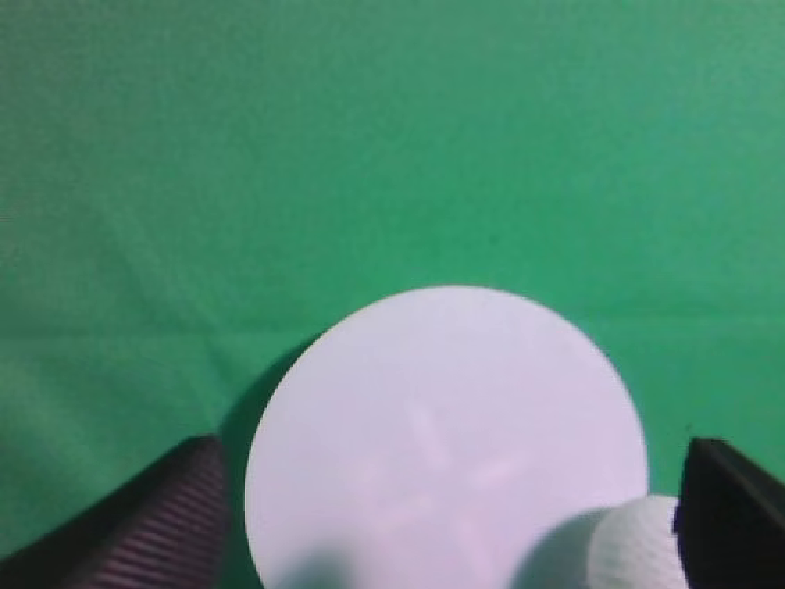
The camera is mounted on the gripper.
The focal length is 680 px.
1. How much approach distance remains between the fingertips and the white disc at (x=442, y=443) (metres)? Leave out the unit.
0.073
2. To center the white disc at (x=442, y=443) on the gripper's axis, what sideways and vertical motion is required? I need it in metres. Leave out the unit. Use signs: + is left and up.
(+0.003, -0.036)
